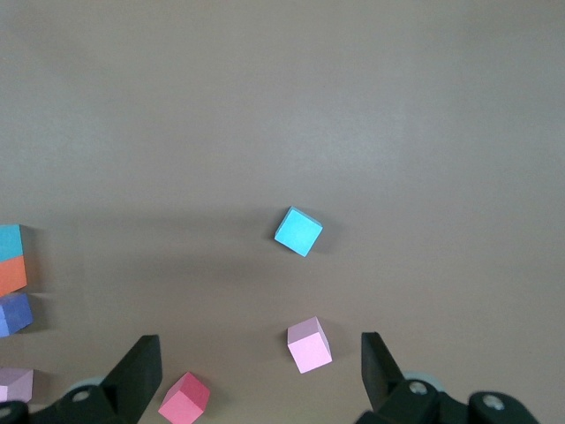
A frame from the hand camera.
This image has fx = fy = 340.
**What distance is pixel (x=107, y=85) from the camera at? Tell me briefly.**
The photo places pixel (x=107, y=85) at a depth of 59.8cm.

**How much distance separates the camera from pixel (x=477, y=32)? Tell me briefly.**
Pixel (x=477, y=32) is at a depth of 58.2cm.

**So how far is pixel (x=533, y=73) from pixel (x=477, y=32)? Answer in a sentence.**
In the real scene, pixel (x=533, y=73) and pixel (x=477, y=32) are separated by 12.3cm, point to point.

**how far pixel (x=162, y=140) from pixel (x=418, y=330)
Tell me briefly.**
The estimated distance from pixel (x=418, y=330) to pixel (x=162, y=140) is 59.2cm.

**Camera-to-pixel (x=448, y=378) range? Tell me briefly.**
The depth at pixel (x=448, y=378) is 65.9cm.

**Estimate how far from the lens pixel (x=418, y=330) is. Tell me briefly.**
From the viewpoint of this photo, pixel (x=418, y=330) is 64.8cm away.

